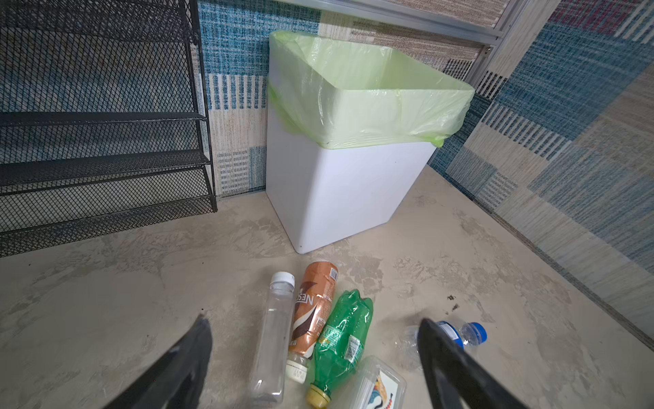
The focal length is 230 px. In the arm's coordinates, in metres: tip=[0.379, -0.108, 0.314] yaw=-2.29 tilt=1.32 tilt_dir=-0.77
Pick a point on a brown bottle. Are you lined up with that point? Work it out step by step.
Brown bottle: pixel (312, 303)
Going straight down, the gripper lands: below the picture
Error right in the picture ≈ 0.042 m
Error up in the picture ≈ 0.126 m
Picture right, in the arm's axes = (cos(yaw), sin(yaw)) = (cos(-2.29), sin(-2.29)) = (-0.659, -0.752)
Picture up, in the arm's axes = (-sin(yaw), cos(yaw)) = (0.752, -0.659)
Move = error right · picture right + error up · picture up = 0.042 · (-0.659, -0.752) + 0.126 · (0.752, -0.659) = (0.067, -0.115) m
Target = tip + move = (0.379, -0.108) + (0.067, -0.115) = (0.446, -0.223) m
Length of the move = √(0.067² + (-0.115)²) = 0.133 m
Lined up (within 0.02 m)? 0.133 ≥ 0.02, so no
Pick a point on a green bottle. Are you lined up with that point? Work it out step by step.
Green bottle: pixel (341, 341)
Going straight down, the gripper lands: below the picture
Error right in the picture ≈ 0.093 m
Error up in the picture ≈ 0.087 m
Picture right, in the arm's axes = (cos(yaw), sin(yaw)) = (cos(-2.29), sin(-2.29)) = (-0.659, -0.752)
Picture up, in the arm's axes = (-sin(yaw), cos(yaw)) = (0.752, -0.659)
Move = error right · picture right + error up · picture up = 0.093 · (-0.659, -0.752) + 0.087 · (0.752, -0.659) = (0.004, -0.127) m
Target = tip + move = (0.379, -0.108) + (0.004, -0.127) = (0.383, -0.235) m
Length of the move = √(0.004² + (-0.127)²) = 0.127 m
Lined up (within 0.02 m)? 0.127 ≥ 0.02, so no
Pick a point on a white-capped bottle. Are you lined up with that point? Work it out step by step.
White-capped bottle: pixel (269, 369)
Going straight down, the gripper lands: below the picture
Error right in the picture ≈ -0.011 m
Error up in the picture ≈ 0.042 m
Picture right, in the arm's axes = (cos(yaw), sin(yaw)) = (cos(-2.29), sin(-2.29)) = (-0.659, -0.752)
Picture up, in the arm's axes = (-sin(yaw), cos(yaw)) = (0.752, -0.659)
Move = error right · picture right + error up · picture up = -0.011 · (-0.659, -0.752) + 0.042 · (0.752, -0.659) = (0.039, -0.019) m
Target = tip + move = (0.379, -0.108) + (0.039, -0.019) = (0.418, -0.127) m
Length of the move = √(0.039² + (-0.019)²) = 0.043 m
Lined up (within 0.02 m)? 0.043 ≥ 0.02, so no
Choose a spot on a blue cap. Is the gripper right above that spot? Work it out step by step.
Blue cap: pixel (480, 328)
Going straight down, the gripper lands: below the picture
Error right in the picture ≈ 0.339 m
Error up in the picture ≈ 0.114 m
Picture right, in the arm's axes = (cos(yaw), sin(yaw)) = (cos(-2.29), sin(-2.29)) = (-0.659, -0.752)
Picture up, in the arm's axes = (-sin(yaw), cos(yaw)) = (0.752, -0.659)
Move = error right · picture right + error up · picture up = 0.339 · (-0.659, -0.752) + 0.114 · (0.752, -0.659) = (-0.138, -0.330) m
Target = tip + move = (0.379, -0.108) + (-0.138, -0.330) = (0.241, -0.438) m
Length of the move = √((-0.138)² + (-0.330)²) = 0.358 m
Lined up (within 0.02 m)? 0.358 ≥ 0.02, so no
